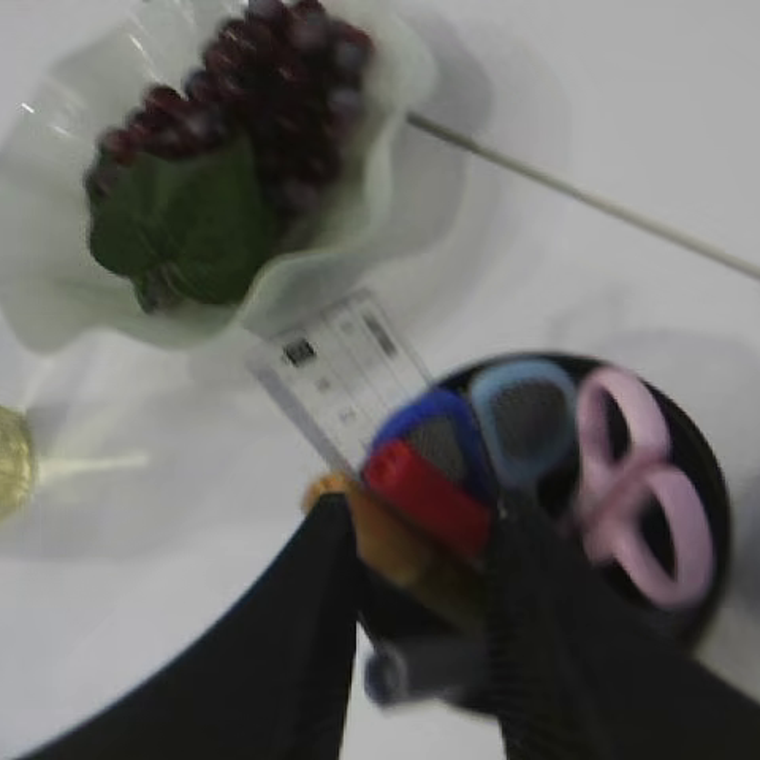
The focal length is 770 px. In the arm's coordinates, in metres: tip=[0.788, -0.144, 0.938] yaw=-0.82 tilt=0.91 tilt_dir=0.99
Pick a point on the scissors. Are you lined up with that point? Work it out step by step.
Scissors: pixel (616, 491)
Where the gripper would land if lowered straight down: (544, 618)
Offset right in the image ≈ 0.029 m
Offset up in the image ≈ 0.014 m
Image right, in the arm's axes = (cos(yaw), sin(yaw)) = (cos(-0.82), sin(-0.82)) = (0.682, -0.731)
Image up, in the arm's axes = (-sin(yaw), cos(yaw)) = (0.731, 0.682)
Move = offset right · image right + offset up · image up = 0.029 · (0.682, -0.731) + 0.014 · (0.731, 0.682) = (0.030, -0.012) m
Goal = tip + move = (0.788, -0.144) + (0.030, -0.012) = (0.818, -0.156) m
Length of the move = √(0.030² + (-0.012)²) = 0.032 m
Lined up (within 0.02 m)? 0.032 ≥ 0.02, so no
